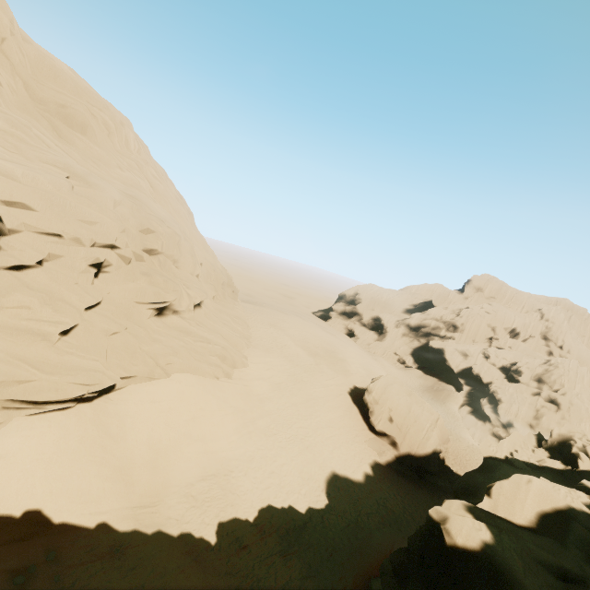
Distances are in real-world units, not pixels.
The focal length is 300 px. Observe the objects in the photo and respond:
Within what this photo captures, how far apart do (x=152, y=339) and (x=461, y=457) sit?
119 ft

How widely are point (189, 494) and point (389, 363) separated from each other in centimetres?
5271

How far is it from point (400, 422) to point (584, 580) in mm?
23752

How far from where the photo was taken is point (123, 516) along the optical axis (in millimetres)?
13242

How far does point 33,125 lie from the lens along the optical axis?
16859mm

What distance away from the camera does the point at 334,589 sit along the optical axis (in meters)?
14.8

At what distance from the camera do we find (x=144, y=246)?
19125 millimetres

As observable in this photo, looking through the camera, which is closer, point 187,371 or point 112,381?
point 112,381

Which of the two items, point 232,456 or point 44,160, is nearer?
point 44,160

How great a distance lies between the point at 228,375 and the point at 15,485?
580 inches

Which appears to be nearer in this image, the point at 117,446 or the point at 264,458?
the point at 117,446

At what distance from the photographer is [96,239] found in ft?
51.7

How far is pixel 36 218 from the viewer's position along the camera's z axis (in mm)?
13492

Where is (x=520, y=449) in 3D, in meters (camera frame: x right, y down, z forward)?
(15.64, 10.71, 20.47)

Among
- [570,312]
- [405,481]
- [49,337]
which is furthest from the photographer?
[570,312]

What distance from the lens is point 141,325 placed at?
19.1 m

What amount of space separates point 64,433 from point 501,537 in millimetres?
16333

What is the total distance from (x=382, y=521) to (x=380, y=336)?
56632 mm

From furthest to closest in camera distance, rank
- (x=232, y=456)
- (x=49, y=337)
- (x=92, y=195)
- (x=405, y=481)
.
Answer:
(x=405, y=481) → (x=232, y=456) → (x=92, y=195) → (x=49, y=337)

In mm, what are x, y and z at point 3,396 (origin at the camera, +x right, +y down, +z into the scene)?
(-11150, 3893, 11273)

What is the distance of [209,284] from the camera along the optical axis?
3181 centimetres

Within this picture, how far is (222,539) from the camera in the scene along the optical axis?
14.9m

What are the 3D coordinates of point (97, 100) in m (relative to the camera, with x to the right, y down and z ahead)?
(-15.71, -15.42, 23.44)
